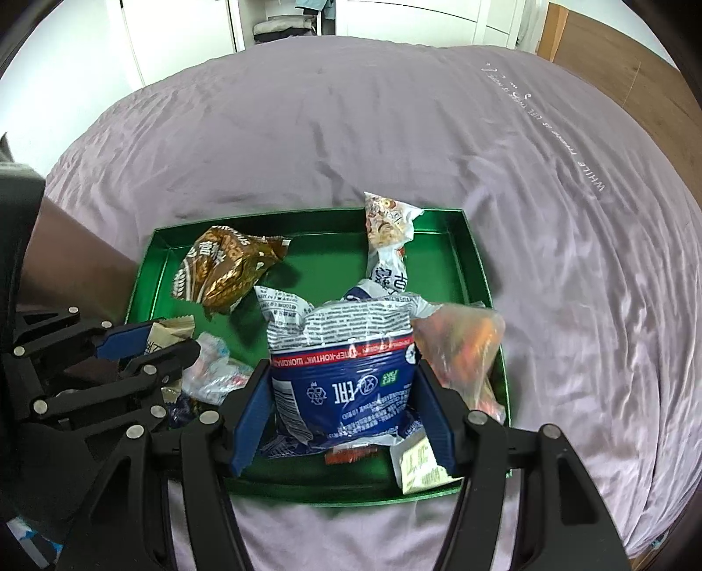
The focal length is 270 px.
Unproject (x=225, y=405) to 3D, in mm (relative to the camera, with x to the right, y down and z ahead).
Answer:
(-39, 37, 78)

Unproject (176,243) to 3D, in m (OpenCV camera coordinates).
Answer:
(-0.169, -0.050, 0.233)

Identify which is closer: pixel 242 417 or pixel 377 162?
pixel 242 417

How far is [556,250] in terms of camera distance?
8.32 inches

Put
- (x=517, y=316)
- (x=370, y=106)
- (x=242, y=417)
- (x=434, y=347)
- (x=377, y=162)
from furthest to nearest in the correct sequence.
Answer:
(x=370, y=106) > (x=377, y=162) > (x=517, y=316) > (x=434, y=347) > (x=242, y=417)

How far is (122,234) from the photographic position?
23.8 cm

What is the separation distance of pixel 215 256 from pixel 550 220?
32.7cm

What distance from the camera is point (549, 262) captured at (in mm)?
206

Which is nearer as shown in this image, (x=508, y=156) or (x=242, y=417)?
(x=242, y=417)

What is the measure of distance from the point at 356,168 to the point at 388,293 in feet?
0.492

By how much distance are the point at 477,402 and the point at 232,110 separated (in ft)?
1.566

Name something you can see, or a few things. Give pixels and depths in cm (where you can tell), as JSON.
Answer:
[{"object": "small clear wrapper", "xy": [210, 368]}, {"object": "white noodle-print packet", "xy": [388, 228], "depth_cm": 18.5}, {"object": "pale small packet", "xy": [419, 466], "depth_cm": 12.4}, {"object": "orange-filled bag", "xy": [465, 347], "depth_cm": 13.4}, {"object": "lilac bedsheet", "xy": [351, 131], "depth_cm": 28.1}, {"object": "brown packet", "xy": [223, 272], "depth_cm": 17.4}]

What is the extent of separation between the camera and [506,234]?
0.695 ft

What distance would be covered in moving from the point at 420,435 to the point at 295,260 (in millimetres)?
165

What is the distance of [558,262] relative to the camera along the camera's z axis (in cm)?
20.7

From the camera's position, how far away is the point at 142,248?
0.230 metres

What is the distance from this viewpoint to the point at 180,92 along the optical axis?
424mm

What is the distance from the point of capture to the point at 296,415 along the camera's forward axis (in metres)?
0.090
